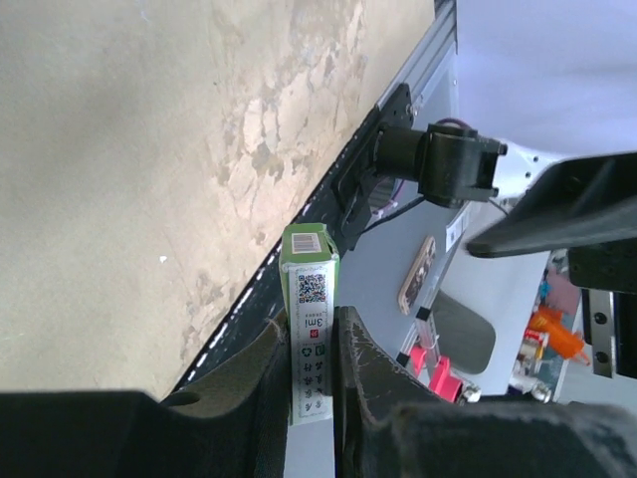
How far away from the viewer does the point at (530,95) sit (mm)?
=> 693 millimeters
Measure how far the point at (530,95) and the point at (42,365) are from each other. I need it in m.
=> 0.745 meters
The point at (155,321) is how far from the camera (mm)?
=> 326 millimeters
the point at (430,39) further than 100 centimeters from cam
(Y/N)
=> N
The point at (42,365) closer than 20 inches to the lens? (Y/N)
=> Y
